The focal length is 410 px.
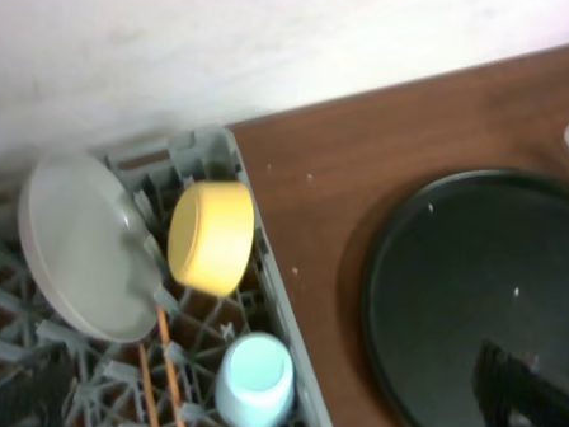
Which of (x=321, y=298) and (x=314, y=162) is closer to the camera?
(x=321, y=298)

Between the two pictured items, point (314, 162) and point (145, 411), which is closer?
point (145, 411)

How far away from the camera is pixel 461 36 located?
0.568 metres

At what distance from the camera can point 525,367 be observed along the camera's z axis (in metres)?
0.077

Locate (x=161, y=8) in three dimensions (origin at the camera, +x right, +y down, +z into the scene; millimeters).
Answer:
(-122, -205, 408)

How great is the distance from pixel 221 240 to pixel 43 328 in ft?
0.594

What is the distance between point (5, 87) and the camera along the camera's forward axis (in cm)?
42.9

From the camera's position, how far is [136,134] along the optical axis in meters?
0.546

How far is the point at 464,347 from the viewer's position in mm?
438

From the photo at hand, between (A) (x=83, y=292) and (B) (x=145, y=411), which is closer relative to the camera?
(A) (x=83, y=292)

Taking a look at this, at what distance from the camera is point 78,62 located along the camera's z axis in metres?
0.431

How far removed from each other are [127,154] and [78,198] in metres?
0.080

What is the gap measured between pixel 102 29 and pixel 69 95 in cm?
9.7

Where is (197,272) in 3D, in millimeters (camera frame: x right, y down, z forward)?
(-79, 54, 372)

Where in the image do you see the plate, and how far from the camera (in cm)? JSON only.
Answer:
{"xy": [87, 245], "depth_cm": 38.2}

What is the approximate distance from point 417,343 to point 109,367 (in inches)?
12.19

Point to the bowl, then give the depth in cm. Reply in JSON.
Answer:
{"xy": [208, 235], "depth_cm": 36.4}

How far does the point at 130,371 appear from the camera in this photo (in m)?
0.393

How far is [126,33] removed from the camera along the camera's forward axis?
0.419 m
